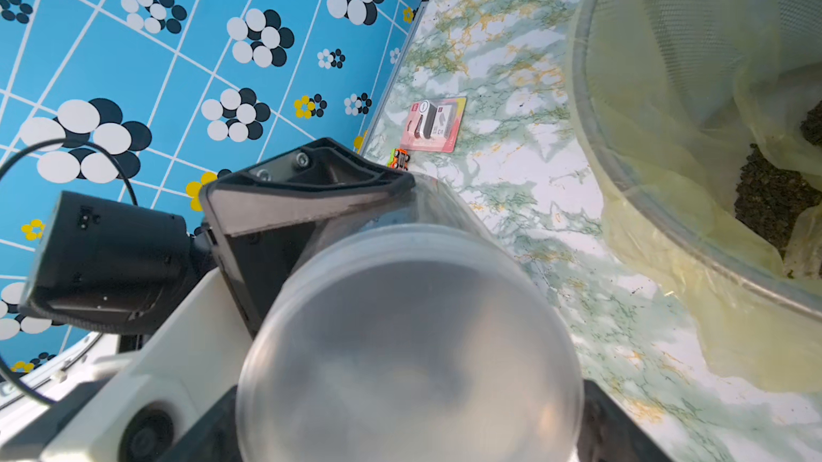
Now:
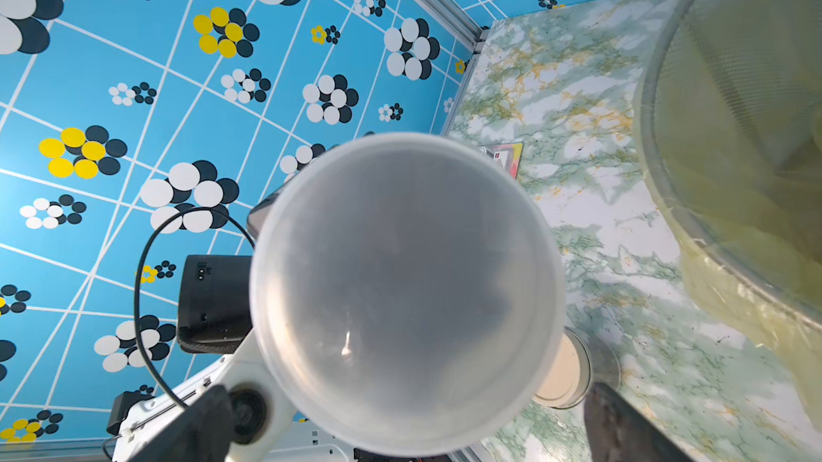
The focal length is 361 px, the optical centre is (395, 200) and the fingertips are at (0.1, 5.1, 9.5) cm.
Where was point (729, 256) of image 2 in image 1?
[648, 199]
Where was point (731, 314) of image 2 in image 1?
[644, 262]
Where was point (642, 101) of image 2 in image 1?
[576, 34]
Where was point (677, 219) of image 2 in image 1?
[600, 161]
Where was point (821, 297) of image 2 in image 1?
[730, 240]
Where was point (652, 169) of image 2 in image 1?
[580, 109]
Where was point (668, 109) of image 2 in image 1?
[602, 45]
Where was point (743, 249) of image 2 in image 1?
[661, 193]
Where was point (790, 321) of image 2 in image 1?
[699, 265]
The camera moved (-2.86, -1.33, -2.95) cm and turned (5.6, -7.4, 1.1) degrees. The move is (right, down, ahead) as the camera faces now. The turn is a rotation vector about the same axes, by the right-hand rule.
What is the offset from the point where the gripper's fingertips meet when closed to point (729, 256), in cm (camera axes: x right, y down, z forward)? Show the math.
Match in image 1: (648, 199)
Lens distortion: small, but non-square pixels can throw off triangulation
Depth by eye ≈ 18.0 cm
Right of the camera ≈ 16.7 cm
Down from the camera ≈ 2.6 cm
Offset = (right, down, depth) - fingertips = (16.7, 2.6, 18.0) - (0.1, 5.1, 9.5) = (16.6, -2.5, 8.5) cm
Would closing now pinch that exact spot? no
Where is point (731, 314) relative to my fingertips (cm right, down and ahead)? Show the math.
Match in image 1: (644, 262)
Lens distortion: small, but non-square pixels can throw off triangulation
Depth by eye ≈ 18.6 cm
Right of the camera ≈ 17.3 cm
Down from the camera ≈ 5.6 cm
Offset = (right, down, depth) - fingertips = (17.3, 5.6, 18.6) - (0.1, 5.1, 9.5) = (17.2, 0.5, 9.1) cm
Would closing now pinch that exact spot? no
